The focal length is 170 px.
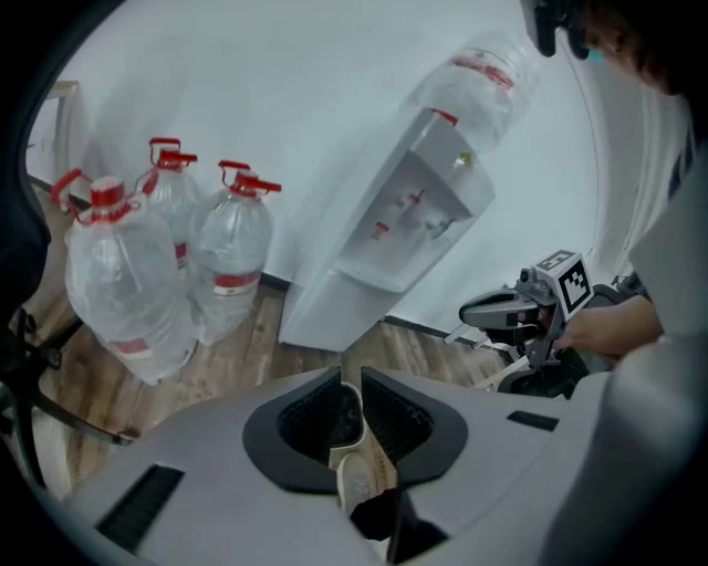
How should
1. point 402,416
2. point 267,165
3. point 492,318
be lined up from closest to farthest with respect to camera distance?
point 402,416 → point 492,318 → point 267,165

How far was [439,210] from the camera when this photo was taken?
354 mm

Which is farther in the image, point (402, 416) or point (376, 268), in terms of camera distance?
point (376, 268)

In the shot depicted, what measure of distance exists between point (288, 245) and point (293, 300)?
238 millimetres

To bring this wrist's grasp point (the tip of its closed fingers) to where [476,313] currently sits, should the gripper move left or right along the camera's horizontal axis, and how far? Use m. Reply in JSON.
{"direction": "right", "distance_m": 0.162}

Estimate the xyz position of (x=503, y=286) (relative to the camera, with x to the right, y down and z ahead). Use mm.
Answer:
(1191, 18, 1051)

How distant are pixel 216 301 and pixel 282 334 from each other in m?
0.26

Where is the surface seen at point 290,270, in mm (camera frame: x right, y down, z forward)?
(-283, -65, 733)

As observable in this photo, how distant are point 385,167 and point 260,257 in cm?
43.7

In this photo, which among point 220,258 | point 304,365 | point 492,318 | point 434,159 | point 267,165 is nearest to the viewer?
point 492,318

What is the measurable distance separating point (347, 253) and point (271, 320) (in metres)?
0.48

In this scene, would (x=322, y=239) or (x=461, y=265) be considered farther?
(x=461, y=265)

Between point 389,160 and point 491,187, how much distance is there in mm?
274

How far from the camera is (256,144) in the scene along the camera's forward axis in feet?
1.30

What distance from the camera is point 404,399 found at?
0.217 ft

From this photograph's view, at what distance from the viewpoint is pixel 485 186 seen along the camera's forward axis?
303 mm

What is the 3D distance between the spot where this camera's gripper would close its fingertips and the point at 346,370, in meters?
0.66

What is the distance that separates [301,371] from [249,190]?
619mm

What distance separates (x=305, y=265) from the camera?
577 millimetres

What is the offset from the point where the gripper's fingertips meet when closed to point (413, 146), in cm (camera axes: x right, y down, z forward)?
(10.4, -30.9, 13.7)

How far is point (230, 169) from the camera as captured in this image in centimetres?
35.2

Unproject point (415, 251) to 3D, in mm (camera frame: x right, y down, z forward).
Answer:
(174, -92, 441)

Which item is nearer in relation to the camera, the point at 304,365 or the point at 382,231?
the point at 382,231

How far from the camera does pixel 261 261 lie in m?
0.51

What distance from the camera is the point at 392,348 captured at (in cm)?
94.0

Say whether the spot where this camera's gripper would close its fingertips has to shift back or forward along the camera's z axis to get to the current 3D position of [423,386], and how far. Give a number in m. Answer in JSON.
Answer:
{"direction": "back", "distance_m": 0.037}

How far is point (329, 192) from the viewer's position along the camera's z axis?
0.54 m
